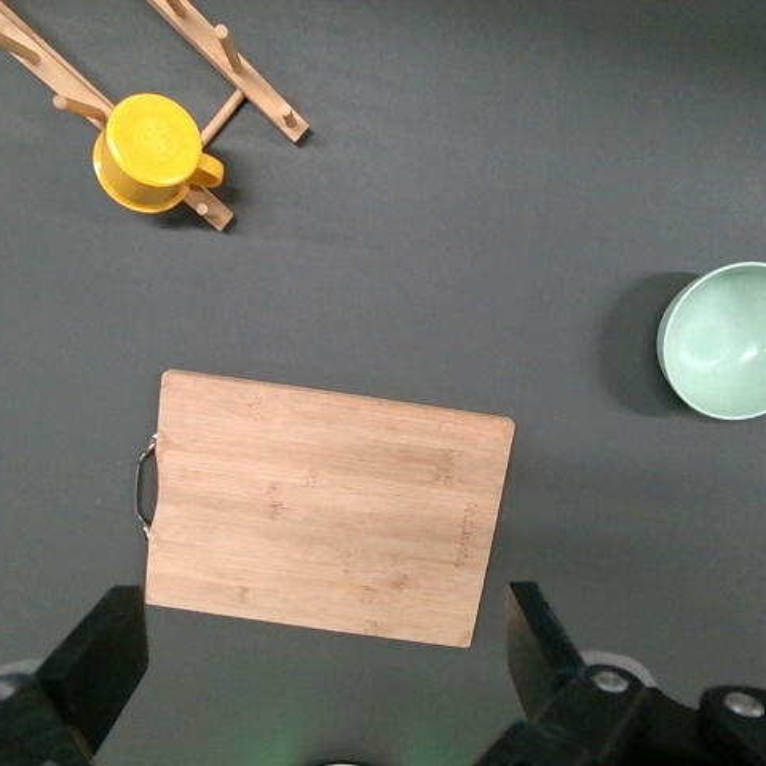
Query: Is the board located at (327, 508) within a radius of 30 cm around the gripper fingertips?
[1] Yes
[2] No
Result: [2]
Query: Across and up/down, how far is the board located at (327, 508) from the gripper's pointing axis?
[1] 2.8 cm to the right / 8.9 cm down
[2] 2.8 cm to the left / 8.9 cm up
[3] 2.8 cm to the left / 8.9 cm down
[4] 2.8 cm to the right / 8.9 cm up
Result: [3]
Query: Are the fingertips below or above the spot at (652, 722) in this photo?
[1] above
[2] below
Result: [1]
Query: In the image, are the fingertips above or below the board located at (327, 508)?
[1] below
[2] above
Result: [1]
